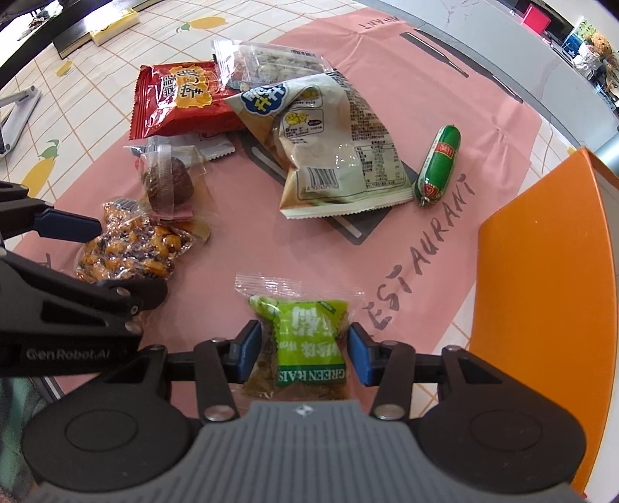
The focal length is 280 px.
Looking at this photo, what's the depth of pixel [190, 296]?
16.3 centimetres.
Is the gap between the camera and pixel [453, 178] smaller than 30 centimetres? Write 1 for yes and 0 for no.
1
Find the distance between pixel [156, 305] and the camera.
14.4 centimetres.
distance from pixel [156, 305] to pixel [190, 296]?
2.4 centimetres.
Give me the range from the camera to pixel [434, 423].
5.0 centimetres.
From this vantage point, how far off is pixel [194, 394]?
14.3 centimetres.
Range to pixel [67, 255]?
16.2 centimetres.
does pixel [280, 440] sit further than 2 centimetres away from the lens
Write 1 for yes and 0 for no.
1
